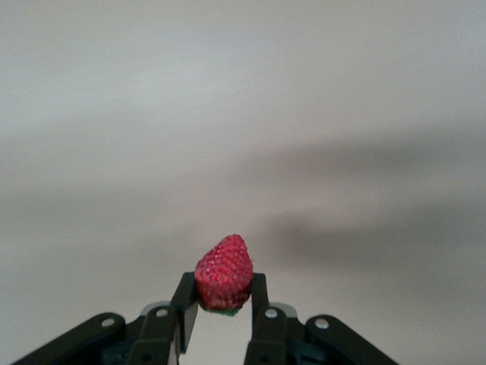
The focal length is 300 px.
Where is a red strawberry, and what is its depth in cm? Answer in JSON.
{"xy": [223, 274], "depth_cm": 14.1}
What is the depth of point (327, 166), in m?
0.220
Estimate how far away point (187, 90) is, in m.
0.221
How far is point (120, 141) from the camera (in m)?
0.237
